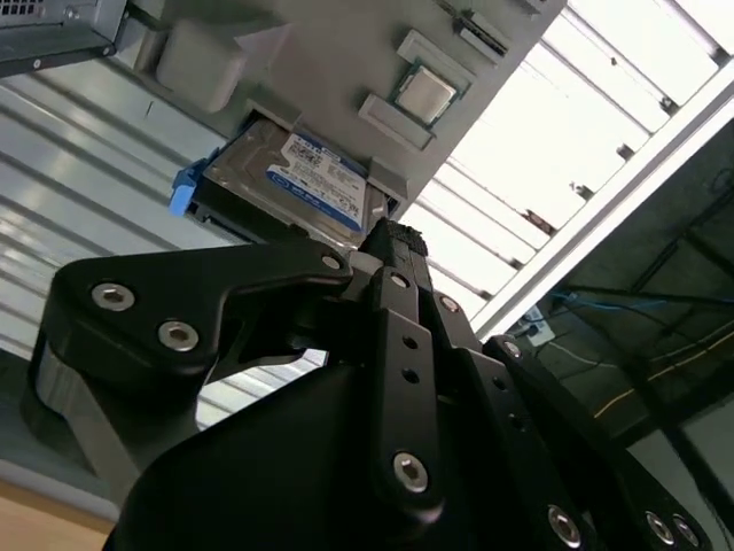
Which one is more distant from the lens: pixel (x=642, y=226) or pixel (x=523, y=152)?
Pixel (x=642, y=226)
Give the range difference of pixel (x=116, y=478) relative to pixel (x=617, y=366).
-144.3 centimetres
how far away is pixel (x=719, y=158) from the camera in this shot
114.1 centimetres
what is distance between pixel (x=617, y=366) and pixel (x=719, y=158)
71.1 centimetres
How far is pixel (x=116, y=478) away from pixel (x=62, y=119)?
36.9 centimetres
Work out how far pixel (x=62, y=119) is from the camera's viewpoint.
34.4 centimetres
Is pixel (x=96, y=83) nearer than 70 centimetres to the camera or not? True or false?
True
